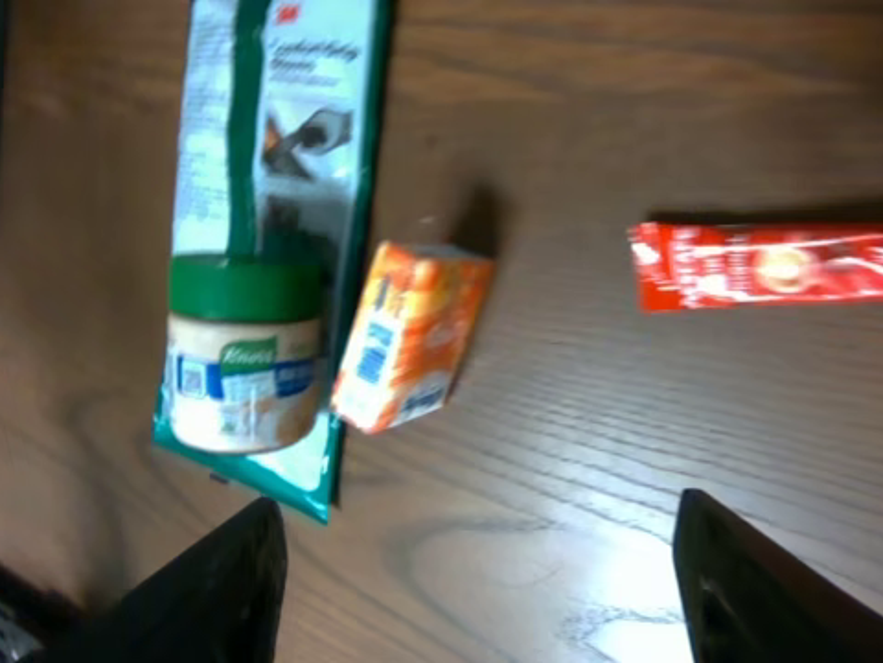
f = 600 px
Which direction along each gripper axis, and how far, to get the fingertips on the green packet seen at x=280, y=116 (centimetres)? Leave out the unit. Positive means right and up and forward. -9.4, 4.4, 23.4
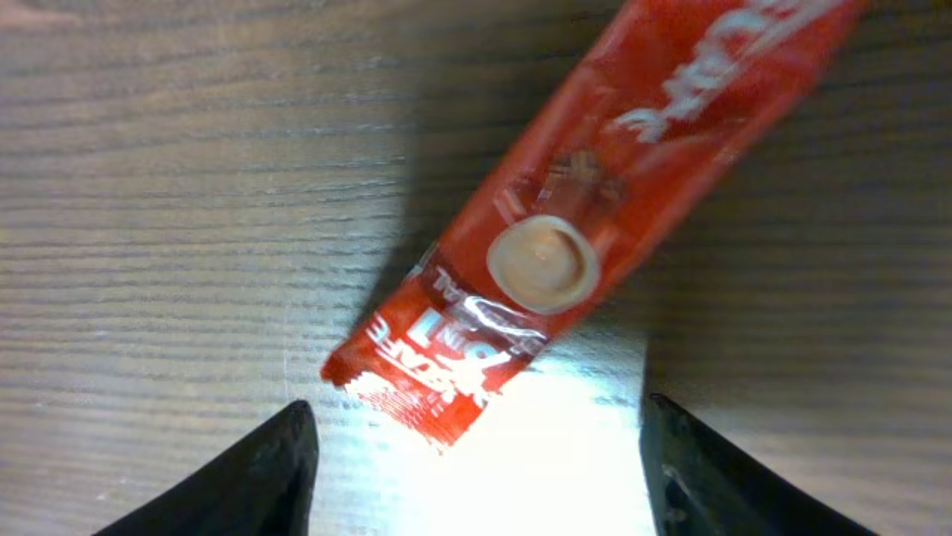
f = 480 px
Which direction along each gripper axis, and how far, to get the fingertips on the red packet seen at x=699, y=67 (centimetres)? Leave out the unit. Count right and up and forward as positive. 3.3, 6.8, 0.4
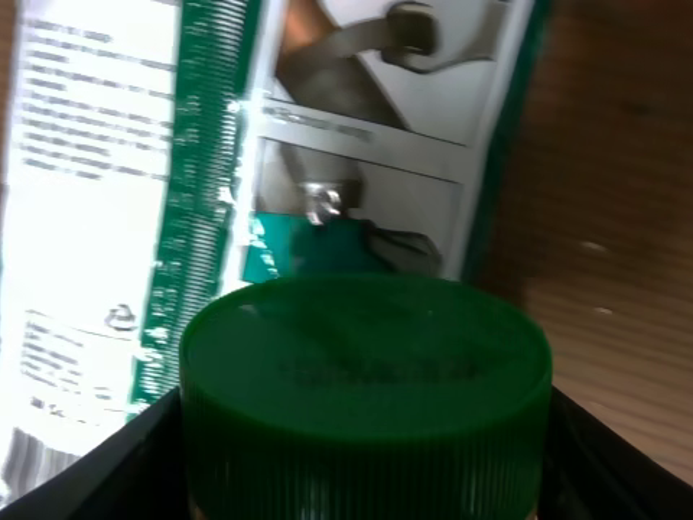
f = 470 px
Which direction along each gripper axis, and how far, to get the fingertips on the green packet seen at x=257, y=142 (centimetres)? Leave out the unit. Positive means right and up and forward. -2.4, 4.9, 4.6
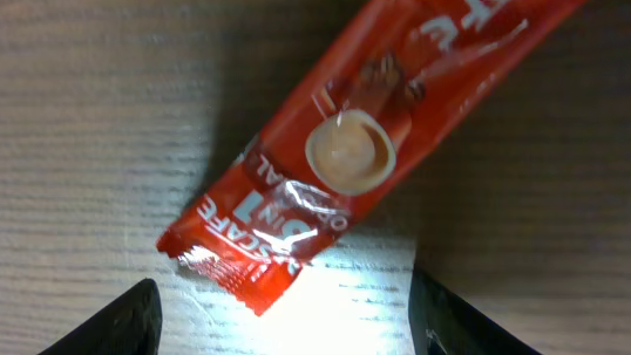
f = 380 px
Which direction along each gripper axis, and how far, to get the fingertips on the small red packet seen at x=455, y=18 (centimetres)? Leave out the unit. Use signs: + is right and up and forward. 3.1, 6.8, 0.0
